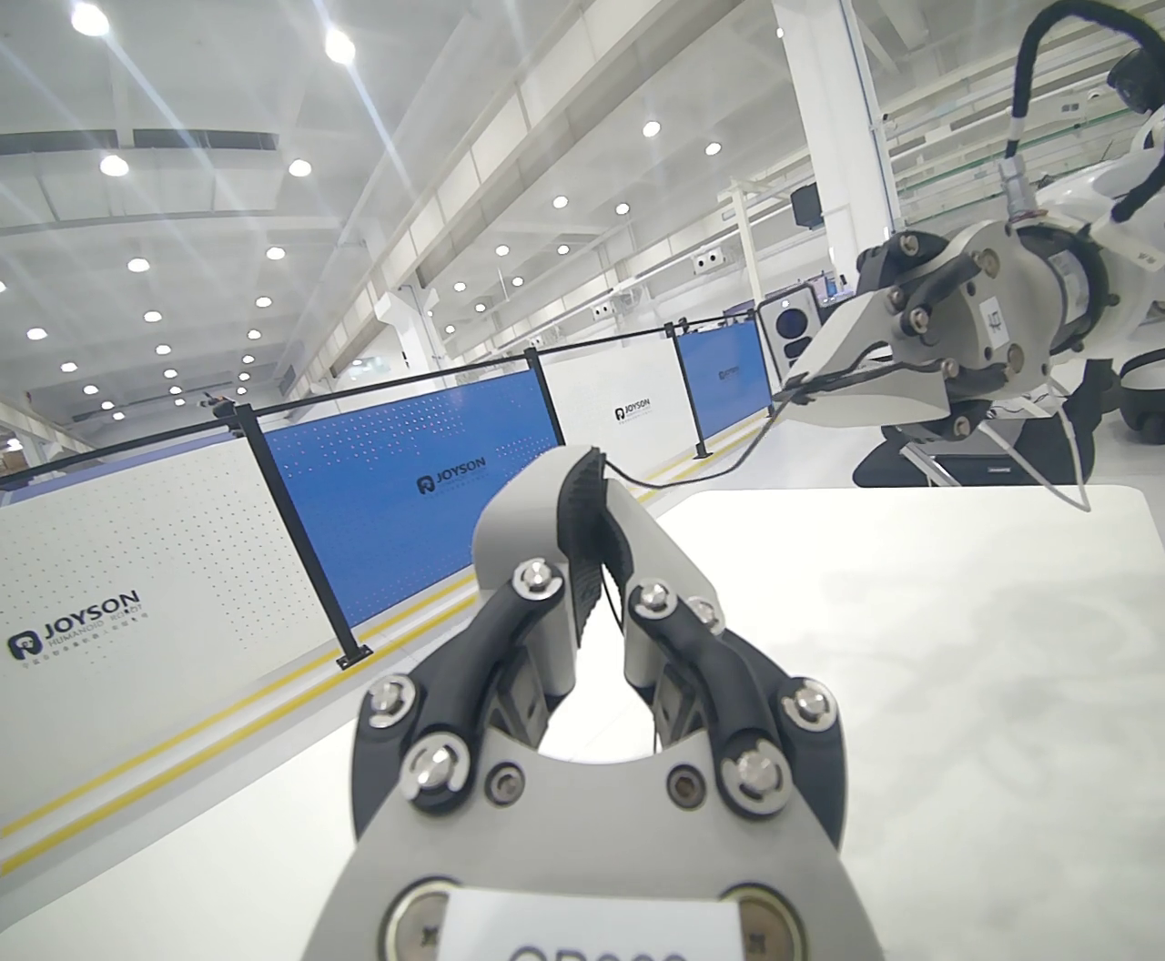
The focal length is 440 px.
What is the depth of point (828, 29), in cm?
355.6
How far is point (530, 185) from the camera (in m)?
5.130
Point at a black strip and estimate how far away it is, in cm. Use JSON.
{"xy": [353, 652], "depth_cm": 187.1}
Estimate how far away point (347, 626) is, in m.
1.873
